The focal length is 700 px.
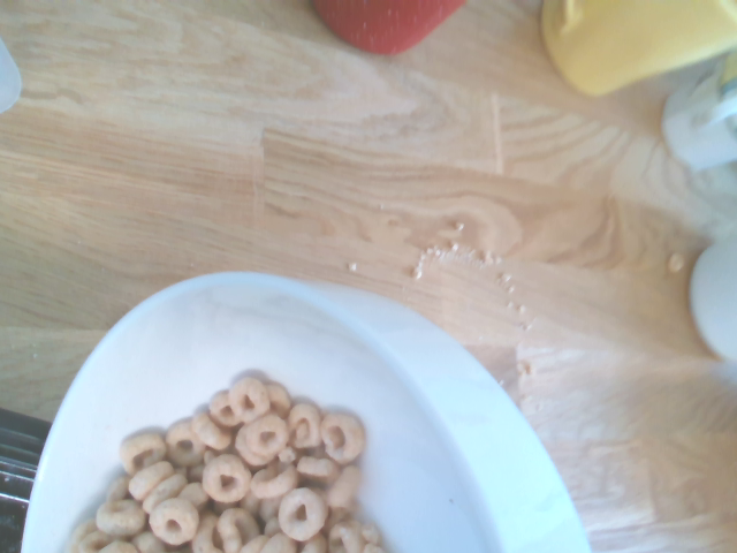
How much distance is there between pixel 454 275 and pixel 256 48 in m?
0.152

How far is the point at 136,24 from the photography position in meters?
0.309

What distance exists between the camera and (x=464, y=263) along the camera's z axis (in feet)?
1.236

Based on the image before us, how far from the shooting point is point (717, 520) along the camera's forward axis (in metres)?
0.443

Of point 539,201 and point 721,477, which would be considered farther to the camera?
point 721,477

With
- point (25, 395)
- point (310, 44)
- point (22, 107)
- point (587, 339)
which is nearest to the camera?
point (25, 395)

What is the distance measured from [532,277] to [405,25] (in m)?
0.156

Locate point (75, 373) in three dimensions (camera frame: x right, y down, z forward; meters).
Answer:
(-0.111, 0.039, 0.266)

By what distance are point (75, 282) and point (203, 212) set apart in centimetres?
6.1

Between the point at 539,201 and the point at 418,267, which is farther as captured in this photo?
the point at 539,201

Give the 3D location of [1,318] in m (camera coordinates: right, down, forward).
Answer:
(-0.134, 0.017, 0.257)

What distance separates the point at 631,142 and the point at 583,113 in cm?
4.6

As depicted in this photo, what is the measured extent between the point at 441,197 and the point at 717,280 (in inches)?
8.05

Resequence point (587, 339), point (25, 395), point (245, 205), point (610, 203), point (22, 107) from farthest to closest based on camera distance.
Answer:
point (610, 203) > point (587, 339) > point (245, 205) > point (22, 107) > point (25, 395)

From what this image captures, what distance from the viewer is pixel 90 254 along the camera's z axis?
0.913 feet

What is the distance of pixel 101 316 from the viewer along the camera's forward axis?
0.275m

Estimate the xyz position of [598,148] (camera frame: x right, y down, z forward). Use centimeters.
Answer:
(14.8, -8.0, 45.5)

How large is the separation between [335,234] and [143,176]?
9.2cm

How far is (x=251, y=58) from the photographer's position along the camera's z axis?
335 millimetres

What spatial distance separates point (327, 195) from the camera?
341mm

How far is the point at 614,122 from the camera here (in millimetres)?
470

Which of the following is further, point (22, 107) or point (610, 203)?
point (610, 203)

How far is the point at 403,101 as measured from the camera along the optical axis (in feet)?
1.241
